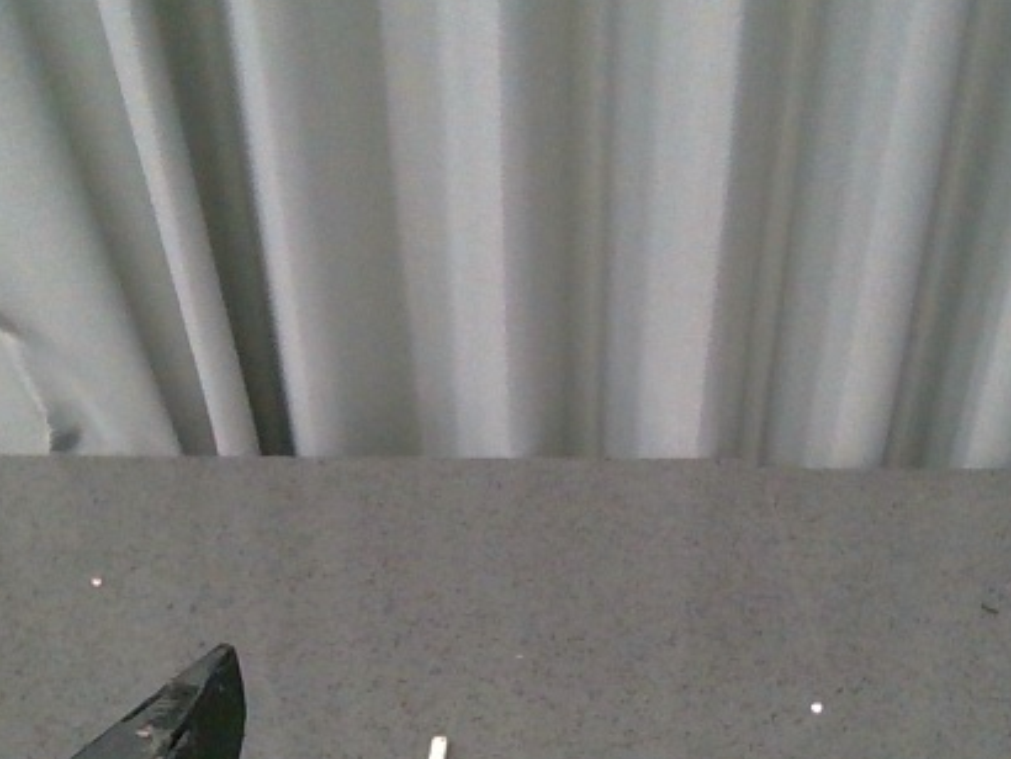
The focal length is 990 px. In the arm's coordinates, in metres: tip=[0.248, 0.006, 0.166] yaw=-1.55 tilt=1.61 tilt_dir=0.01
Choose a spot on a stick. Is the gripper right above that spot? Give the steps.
Stick: at (437, 747)
Where the gripper would land: below the image
Error right in the image ≈ -0.066 m
Error up in the image ≈ 0.266 m
Image right, in the arm's axes = (cos(yaw), sin(yaw)) = (cos(-1.55), sin(-1.55)) = (0.021, -1.000)
Image up, in the arm's axes = (-sin(yaw), cos(yaw)) = (1.000, 0.021)
Move = error right × image right + error up × image up = -0.066 × (0.021, -1.000) + 0.266 × (1.000, 0.021) = (0.265, 0.072) m
Target = tip + move = (0.248, 0.006) + (0.265, 0.072) = (0.513, 0.078) m
Length of the move = √(0.265² + 0.072²) = 0.275 m
Lined up (within 0.02 m)? 0.275 ≥ 0.02, so no
